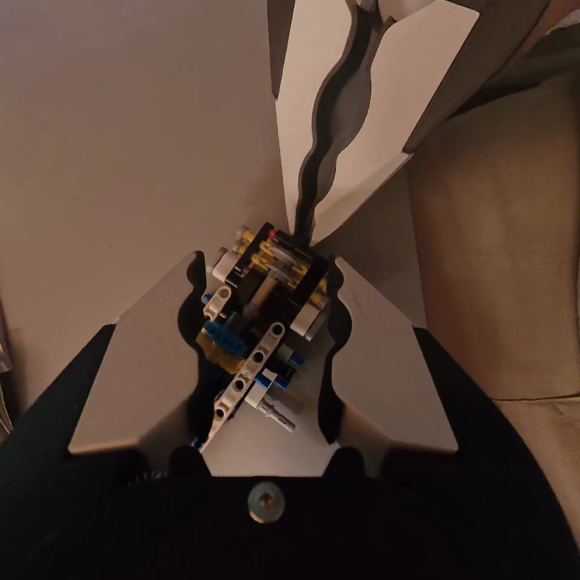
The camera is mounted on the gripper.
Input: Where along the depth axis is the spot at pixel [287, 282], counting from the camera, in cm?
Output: Approximately 15.8 cm
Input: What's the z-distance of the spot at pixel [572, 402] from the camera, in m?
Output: Approximately 0.187 m
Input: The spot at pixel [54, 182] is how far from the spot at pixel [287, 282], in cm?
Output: Approximately 19.1 cm
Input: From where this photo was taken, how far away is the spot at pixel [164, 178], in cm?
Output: Approximately 20.5 cm
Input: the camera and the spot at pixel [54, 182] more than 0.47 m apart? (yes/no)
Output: No
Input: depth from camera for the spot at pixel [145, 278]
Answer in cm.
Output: Approximately 20.2 cm
